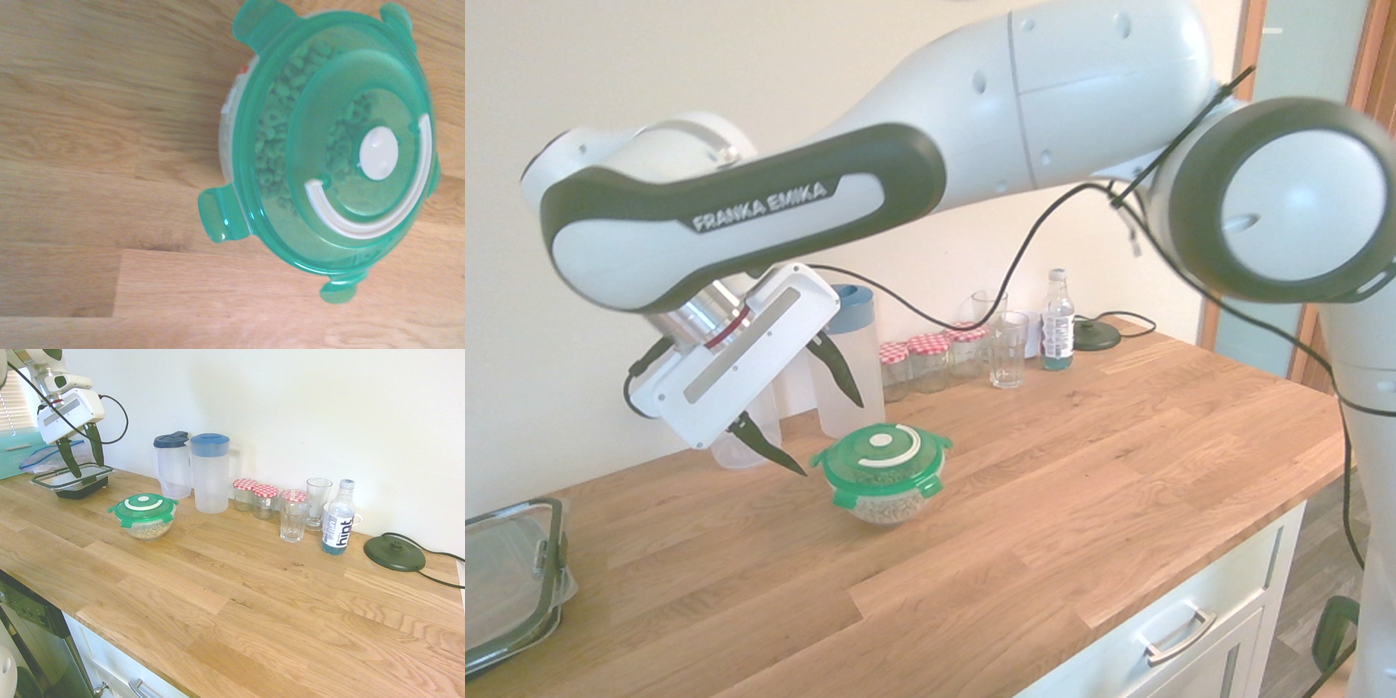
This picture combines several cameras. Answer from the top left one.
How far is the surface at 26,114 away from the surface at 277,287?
Around 236mm.

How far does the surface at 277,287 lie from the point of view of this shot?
Around 377mm.

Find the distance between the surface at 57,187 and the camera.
Around 290mm.

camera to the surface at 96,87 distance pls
Around 292mm.

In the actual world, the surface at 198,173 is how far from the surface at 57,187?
Around 98mm.

